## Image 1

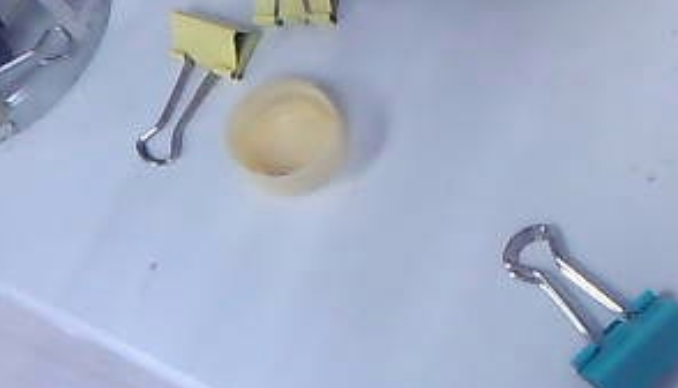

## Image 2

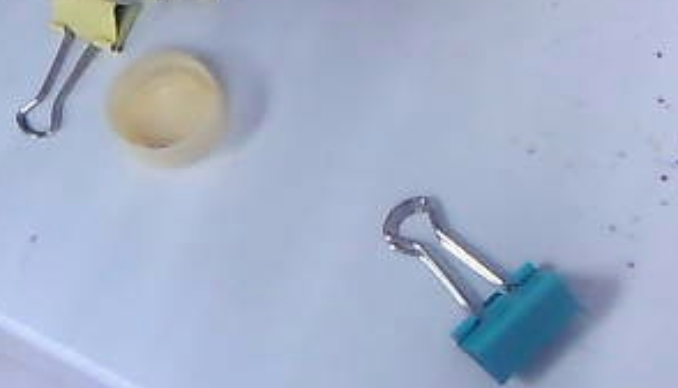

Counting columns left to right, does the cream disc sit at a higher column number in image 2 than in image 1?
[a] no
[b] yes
[a]
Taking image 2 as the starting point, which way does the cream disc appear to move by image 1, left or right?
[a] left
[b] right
[b]
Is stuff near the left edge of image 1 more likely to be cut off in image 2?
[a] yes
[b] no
[a]
